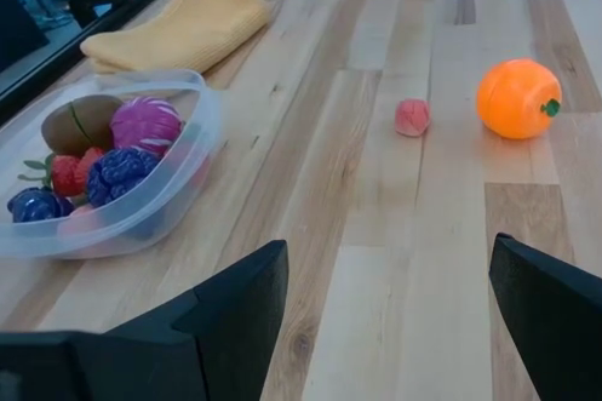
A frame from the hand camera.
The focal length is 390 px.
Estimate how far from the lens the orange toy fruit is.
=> 0.261 metres
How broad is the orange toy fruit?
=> 0.053 metres
